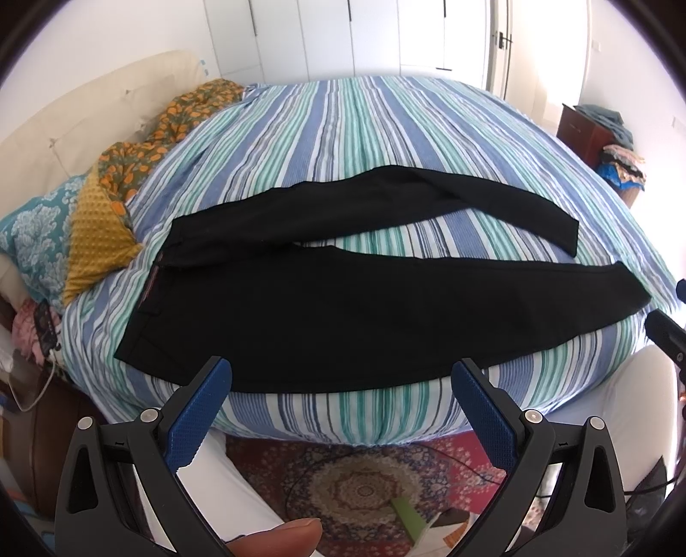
Q1. Where along the depth axis is the striped duvet at (364,142), counting from the camera?
[A] 0.623m
[B] 0.313m
[C] 0.157m
[D] 0.079m
A1. A

Q2. Quick one: point (376,357) nearer the lens than the red rug at (359,483)?
[A] No
[B] Yes
A2. B

Q3. What's the range from the camera to point (248,463)?
[A] 1.129m
[B] 0.581m
A3. B

Q4. How much extra depth does point (184,168) have over point (275,400)?
[A] 0.338m
[B] 0.554m
A4. A

Q5. Looking at this photo, would you say point (117,351) is nearer to the camera than point (488,207)?
[A] No
[B] Yes
A5. B

Q6. depth of point (348,201)
[A] 2.394m
[B] 1.382m
[C] 0.461m
[D] 0.798m
A6. C

Q7. Q: distance between the striped duvet at (364,142) and the red rug at (359,483)?
[A] 1.963m
[B] 0.897m
A7. B

